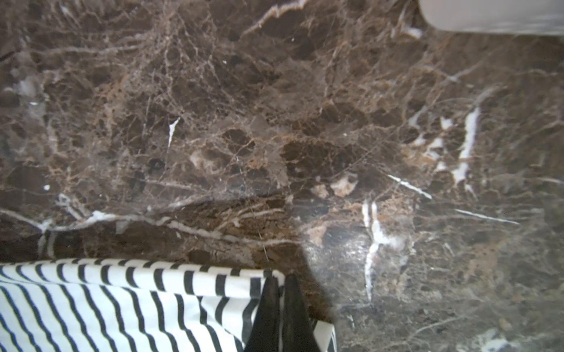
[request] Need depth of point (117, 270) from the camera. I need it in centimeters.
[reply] It's roughly 13.4 centimeters from the lens.
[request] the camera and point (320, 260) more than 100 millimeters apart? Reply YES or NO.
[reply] YES
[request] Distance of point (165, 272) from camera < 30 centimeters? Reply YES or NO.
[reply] YES
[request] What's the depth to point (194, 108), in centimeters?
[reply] About 11.7 centimeters from the camera.
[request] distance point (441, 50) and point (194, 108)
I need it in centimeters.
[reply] approx 13.7 centimeters
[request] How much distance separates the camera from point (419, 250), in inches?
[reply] The depth is 5.1 inches.
